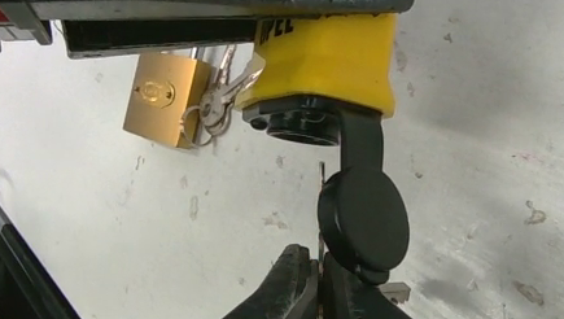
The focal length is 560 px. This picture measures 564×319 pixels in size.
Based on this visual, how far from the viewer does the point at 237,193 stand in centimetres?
26.8

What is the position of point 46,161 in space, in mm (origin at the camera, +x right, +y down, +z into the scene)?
(-171, 2, 425)

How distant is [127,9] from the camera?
0.105 metres

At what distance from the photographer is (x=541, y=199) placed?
0.167m

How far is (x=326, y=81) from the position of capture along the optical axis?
134 millimetres

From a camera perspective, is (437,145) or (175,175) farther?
(175,175)

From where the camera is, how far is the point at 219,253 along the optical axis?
271 mm

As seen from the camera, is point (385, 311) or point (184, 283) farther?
point (184, 283)

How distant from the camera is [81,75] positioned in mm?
403

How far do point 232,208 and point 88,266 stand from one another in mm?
139

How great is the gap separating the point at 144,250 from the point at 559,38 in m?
0.236

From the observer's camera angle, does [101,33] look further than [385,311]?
Yes

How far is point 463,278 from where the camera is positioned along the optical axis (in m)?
0.181

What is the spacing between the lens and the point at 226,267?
0.266 meters

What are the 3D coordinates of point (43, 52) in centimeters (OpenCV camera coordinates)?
(-18.4, -8.2, 45.8)

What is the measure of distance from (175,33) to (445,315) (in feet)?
0.406

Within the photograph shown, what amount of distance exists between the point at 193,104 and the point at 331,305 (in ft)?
0.651

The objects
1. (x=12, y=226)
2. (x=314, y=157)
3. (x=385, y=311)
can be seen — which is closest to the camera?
(x=385, y=311)

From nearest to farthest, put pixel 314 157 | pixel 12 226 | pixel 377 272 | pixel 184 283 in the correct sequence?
pixel 377 272 < pixel 314 157 < pixel 184 283 < pixel 12 226

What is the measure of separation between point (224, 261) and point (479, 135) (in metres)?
0.137

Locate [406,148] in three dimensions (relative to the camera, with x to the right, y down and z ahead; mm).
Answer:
(46, -4, 205)

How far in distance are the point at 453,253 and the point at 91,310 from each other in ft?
0.808

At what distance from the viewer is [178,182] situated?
303 millimetres
